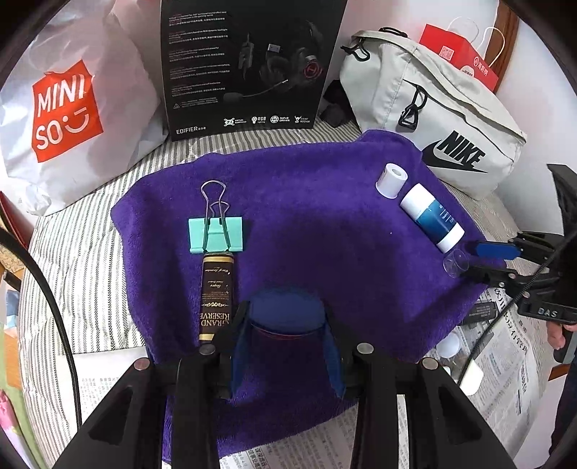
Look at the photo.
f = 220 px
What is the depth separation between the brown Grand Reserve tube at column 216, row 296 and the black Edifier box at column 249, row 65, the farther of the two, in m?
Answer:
0.049
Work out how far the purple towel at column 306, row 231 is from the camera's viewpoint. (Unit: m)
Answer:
0.189
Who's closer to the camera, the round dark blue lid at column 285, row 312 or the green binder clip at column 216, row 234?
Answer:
round dark blue lid
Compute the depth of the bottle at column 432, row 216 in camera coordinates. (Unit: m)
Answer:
0.190
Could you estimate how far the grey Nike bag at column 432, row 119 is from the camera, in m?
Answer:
0.214
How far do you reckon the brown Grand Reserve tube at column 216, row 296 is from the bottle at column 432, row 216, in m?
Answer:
0.214
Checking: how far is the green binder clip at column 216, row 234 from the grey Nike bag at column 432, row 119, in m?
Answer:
0.310
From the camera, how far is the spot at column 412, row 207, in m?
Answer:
0.205
